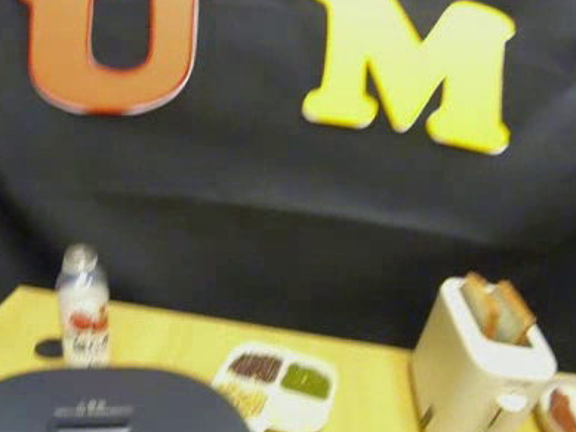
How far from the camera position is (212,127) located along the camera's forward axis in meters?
0.685

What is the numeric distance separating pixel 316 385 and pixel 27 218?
53.3 centimetres

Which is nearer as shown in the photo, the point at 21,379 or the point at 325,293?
the point at 21,379

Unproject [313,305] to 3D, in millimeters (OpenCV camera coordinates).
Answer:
(43, 163, 760)

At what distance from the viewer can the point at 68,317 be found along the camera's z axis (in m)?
0.449

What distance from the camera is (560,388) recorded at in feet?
1.974

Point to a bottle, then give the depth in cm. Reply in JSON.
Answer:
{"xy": [82, 306], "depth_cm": 45.0}

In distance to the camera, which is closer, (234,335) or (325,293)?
(234,335)

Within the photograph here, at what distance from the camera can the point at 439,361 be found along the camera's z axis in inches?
20.57

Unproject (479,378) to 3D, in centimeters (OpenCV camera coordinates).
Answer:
(20.4, 17.0, 43.1)

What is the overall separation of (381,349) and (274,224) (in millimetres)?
263

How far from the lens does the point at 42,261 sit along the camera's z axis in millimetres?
719

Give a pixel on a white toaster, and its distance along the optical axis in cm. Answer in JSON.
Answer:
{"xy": [477, 379], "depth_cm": 43.2}

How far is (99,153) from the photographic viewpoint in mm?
680

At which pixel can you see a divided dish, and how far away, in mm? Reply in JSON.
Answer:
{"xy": [276, 383], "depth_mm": 533}

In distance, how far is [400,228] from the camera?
0.730 m

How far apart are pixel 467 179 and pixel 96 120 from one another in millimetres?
573

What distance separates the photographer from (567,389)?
23.78 inches

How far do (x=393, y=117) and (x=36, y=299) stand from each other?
622mm

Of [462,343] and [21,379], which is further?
[462,343]
